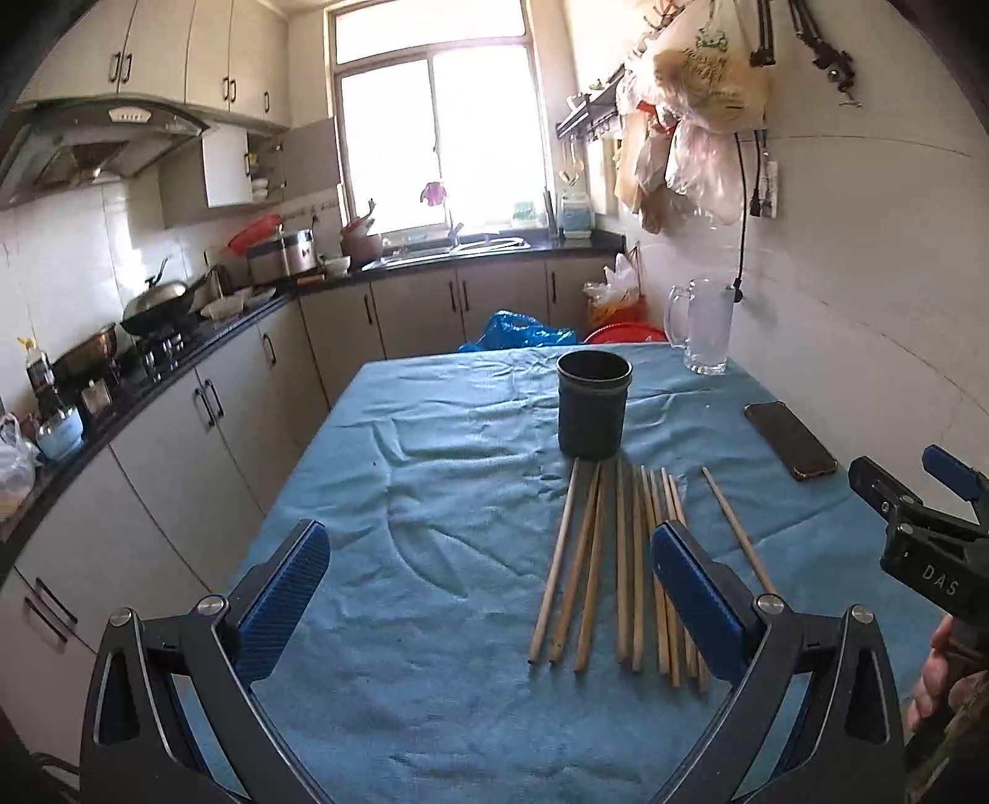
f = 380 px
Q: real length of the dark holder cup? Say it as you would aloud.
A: Thirteen centimetres
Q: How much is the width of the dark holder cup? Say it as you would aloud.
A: Seven centimetres
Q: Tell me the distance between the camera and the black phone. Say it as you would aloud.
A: Thirty-six centimetres
